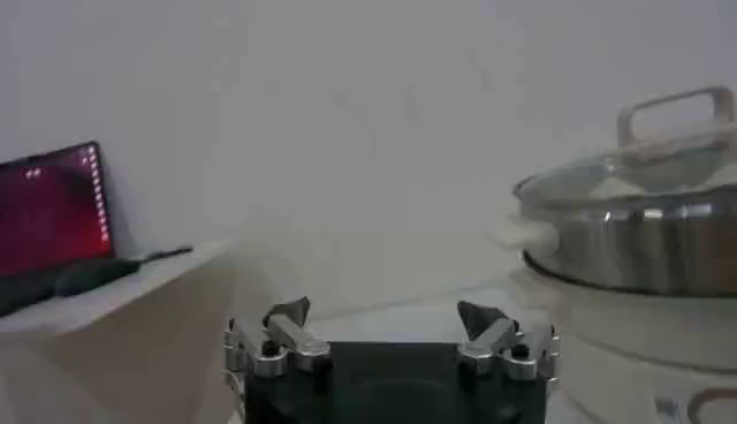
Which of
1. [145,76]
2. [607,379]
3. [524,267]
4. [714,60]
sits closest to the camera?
[607,379]

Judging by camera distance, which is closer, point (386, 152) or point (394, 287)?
point (386, 152)

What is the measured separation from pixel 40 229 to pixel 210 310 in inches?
15.37

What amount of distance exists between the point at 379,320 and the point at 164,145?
549mm

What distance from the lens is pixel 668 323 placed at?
10.27 inches

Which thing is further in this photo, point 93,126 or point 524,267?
point 93,126

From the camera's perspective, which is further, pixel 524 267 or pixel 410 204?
pixel 410 204

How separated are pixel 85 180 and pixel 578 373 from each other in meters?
0.92

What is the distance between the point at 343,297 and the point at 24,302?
19.64 inches

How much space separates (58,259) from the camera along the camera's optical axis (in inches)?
31.07

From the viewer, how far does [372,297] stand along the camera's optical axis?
0.76 meters

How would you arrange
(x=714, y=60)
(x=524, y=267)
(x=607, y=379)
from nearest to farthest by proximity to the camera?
(x=607, y=379)
(x=524, y=267)
(x=714, y=60)

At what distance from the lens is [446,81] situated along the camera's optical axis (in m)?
0.65

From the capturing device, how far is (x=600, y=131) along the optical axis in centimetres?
63.4

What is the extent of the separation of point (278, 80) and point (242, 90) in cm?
7.4

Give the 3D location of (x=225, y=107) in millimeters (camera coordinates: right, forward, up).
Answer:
(-270, 726, 201)

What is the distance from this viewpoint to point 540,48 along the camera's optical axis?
24.50 inches

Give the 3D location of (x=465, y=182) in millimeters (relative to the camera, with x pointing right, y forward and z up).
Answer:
(180, 685, 54)

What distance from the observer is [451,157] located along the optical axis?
679 mm

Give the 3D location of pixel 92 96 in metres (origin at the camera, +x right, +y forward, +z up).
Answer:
(-0.552, 0.762, 0.235)

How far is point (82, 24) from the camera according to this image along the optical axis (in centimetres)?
73.4

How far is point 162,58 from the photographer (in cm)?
72.4

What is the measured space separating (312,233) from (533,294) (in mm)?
477
